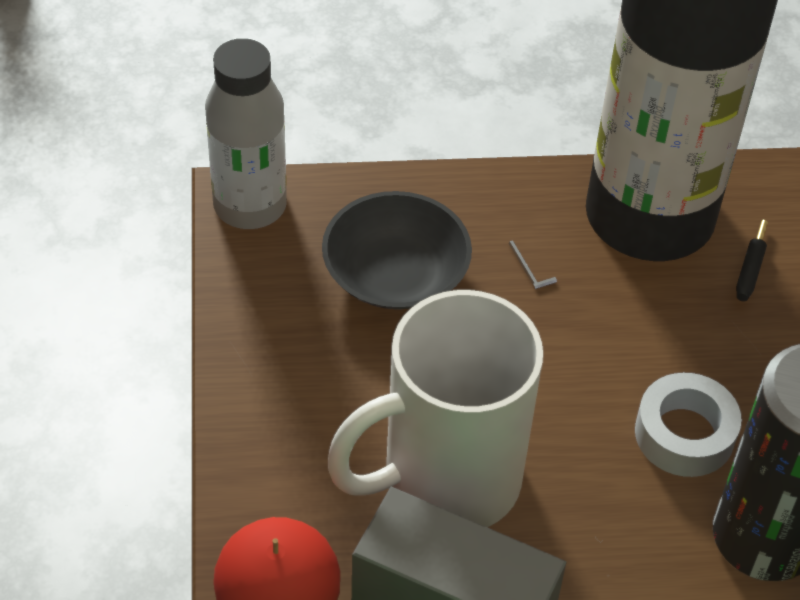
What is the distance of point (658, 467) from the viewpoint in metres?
0.880

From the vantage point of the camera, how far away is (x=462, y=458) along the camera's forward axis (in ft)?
2.615

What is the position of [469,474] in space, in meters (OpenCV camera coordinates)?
(0.033, 0.083, 0.809)

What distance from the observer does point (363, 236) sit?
960mm

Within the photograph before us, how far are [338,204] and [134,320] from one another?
933mm

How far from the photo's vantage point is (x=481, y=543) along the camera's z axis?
0.777 meters

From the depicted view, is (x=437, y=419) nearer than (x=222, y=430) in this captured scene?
Yes

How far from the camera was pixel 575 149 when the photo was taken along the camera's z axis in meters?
2.055

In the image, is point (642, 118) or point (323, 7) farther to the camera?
point (323, 7)

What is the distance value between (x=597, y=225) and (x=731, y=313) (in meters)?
0.091

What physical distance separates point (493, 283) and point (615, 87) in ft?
0.434

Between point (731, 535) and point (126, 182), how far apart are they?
1292mm

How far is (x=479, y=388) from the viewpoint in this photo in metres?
0.865

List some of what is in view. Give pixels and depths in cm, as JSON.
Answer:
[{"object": "plug", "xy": [752, 264], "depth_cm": 95.2}]

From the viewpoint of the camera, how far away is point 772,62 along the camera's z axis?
2.158 meters

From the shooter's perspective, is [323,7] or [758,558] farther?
[323,7]

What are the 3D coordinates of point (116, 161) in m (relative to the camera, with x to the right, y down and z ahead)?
(-0.336, -0.164, 2.019)

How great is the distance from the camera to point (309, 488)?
0.866m
